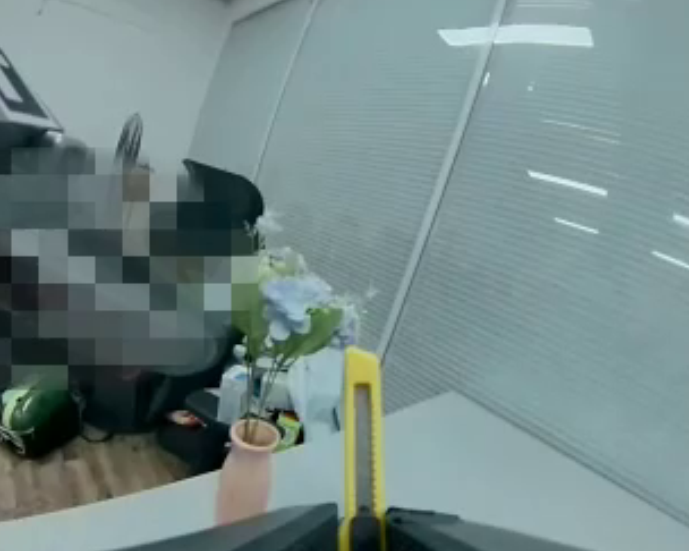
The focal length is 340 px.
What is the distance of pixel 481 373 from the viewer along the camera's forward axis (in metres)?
0.903

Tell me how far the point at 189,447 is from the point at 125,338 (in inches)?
33.62

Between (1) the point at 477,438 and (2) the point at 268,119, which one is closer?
(1) the point at 477,438

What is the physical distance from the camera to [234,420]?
0.662 metres

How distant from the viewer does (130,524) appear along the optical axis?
26.3 cm

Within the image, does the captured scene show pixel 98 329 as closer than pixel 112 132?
Yes

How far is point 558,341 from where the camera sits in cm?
77.7

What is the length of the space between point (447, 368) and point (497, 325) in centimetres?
20.2

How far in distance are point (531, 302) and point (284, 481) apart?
76.4 cm

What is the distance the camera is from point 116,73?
7.056ft

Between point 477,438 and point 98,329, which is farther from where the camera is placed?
point 477,438

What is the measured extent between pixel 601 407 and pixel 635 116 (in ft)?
2.497

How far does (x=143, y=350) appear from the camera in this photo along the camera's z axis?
128mm

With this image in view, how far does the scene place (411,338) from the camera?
3.536ft

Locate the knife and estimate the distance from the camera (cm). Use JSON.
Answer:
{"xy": [359, 490], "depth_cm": 10.0}

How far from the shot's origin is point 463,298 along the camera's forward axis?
0.978 m

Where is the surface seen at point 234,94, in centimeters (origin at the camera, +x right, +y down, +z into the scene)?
(-73.1, -123.1, 217.3)

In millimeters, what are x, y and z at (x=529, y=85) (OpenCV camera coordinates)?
(543, -594, 911)
